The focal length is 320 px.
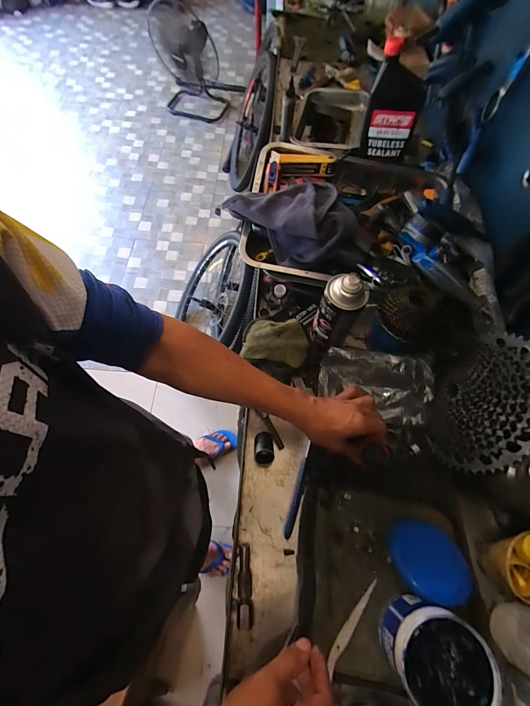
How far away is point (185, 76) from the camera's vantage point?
217.6cm

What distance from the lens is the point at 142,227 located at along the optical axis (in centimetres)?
185.8

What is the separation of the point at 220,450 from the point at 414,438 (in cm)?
95.6

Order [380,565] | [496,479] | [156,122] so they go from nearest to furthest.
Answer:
[496,479] → [380,565] → [156,122]

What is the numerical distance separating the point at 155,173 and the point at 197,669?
8.181ft

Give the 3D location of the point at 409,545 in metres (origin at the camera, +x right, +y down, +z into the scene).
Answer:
(0.208, 0.277, 0.456)

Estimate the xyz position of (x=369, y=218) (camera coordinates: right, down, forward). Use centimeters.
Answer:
(19.8, -25.4, 60.1)

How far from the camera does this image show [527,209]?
50.4 cm

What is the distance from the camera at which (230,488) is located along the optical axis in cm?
127.6

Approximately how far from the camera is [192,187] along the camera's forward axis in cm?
201.8

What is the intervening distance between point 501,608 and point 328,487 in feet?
0.875

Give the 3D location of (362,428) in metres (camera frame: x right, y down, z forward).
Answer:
(0.141, 0.109, 0.458)

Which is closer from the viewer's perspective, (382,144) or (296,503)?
(296,503)

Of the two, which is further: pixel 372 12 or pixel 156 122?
pixel 156 122

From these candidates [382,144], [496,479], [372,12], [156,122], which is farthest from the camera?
[156,122]

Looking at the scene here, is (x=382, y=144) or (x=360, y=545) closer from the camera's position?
(x=360, y=545)

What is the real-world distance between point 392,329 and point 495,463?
8.93 inches

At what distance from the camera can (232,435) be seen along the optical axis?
4.418 feet

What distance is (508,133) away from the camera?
1.808 ft

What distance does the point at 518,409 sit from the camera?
1.299 feet

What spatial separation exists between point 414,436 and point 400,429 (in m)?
0.023

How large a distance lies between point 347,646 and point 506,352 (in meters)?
0.450

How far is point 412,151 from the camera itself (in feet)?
2.627
